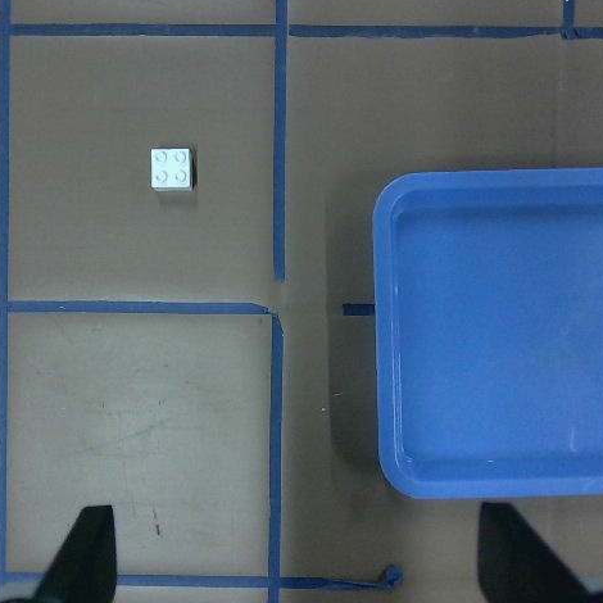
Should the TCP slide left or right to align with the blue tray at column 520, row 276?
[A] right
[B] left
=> [A]
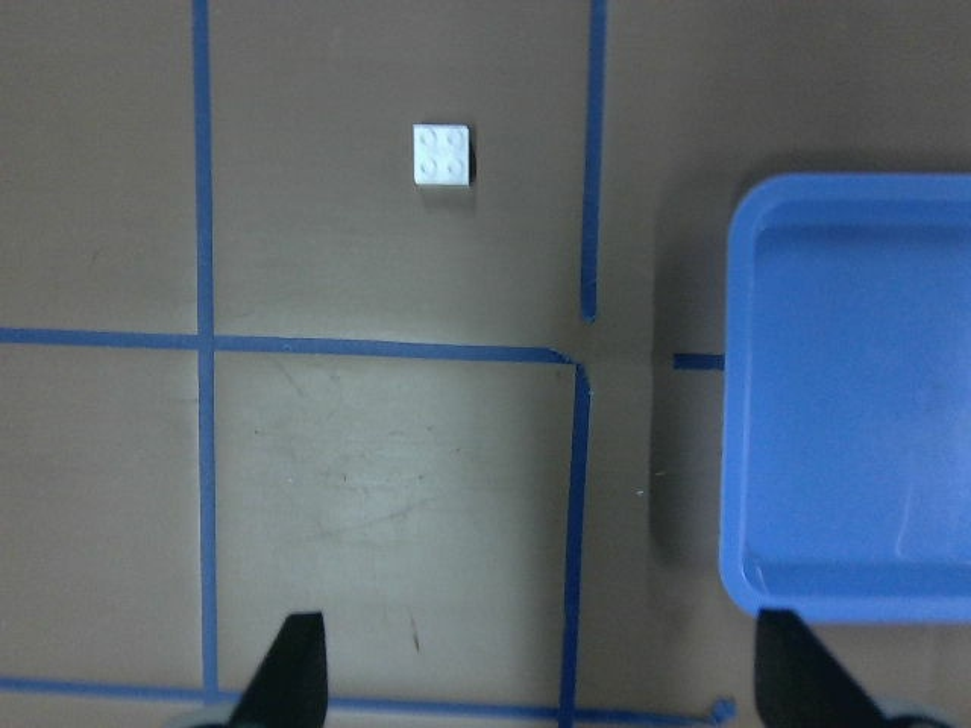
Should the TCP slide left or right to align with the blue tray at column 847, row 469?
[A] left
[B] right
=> [B]
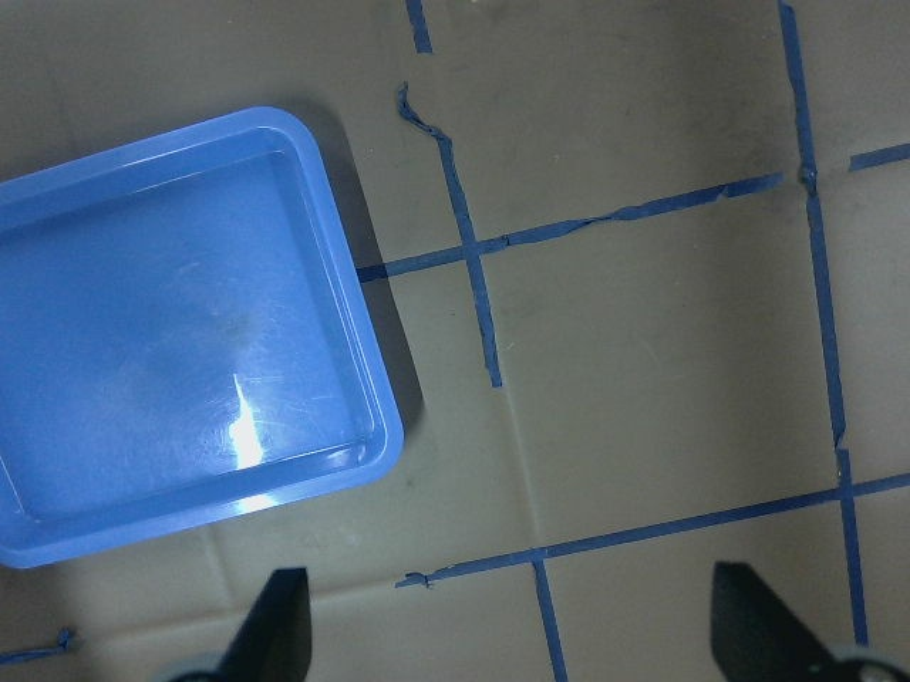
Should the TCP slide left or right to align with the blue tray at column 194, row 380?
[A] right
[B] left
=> [B]
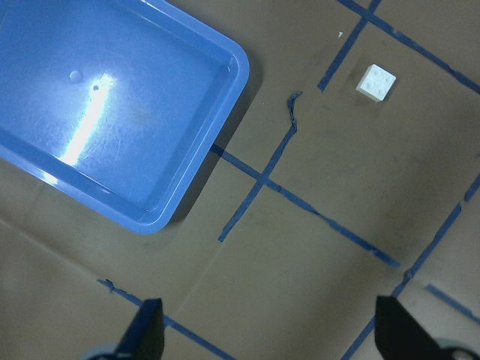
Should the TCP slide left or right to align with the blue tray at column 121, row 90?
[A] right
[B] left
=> [B]
